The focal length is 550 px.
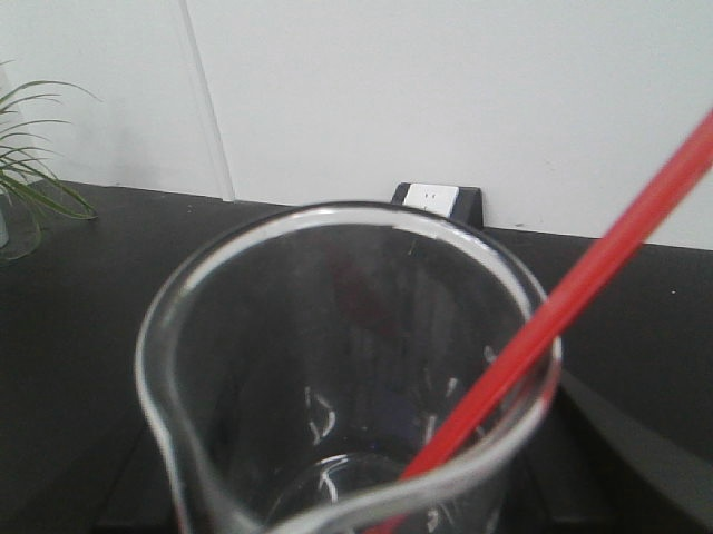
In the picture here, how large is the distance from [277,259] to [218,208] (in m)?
1.07

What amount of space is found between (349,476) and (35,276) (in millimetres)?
993

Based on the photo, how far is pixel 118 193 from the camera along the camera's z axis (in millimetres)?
1336

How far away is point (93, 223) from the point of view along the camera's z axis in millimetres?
1171

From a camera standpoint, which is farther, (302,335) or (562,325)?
(302,335)

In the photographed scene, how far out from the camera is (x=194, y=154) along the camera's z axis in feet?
3.93

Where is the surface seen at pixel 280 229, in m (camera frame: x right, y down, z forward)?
(-0.017, -0.004, 0.118)

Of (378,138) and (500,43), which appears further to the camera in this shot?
(378,138)

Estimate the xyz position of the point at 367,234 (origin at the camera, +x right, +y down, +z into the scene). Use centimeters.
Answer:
(0.2, -0.3, 12.0)

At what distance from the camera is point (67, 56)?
4.153 ft

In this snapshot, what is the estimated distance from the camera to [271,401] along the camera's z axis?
124mm

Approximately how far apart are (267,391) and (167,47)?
3.666 ft

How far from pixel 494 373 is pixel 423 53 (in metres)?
0.80

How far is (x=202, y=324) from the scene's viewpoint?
0.11m

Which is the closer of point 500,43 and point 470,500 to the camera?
point 470,500

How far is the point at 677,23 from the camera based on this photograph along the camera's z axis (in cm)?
64.2

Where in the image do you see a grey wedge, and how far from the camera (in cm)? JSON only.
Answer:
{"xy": [638, 442], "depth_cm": 8.2}

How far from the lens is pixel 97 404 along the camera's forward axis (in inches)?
24.61
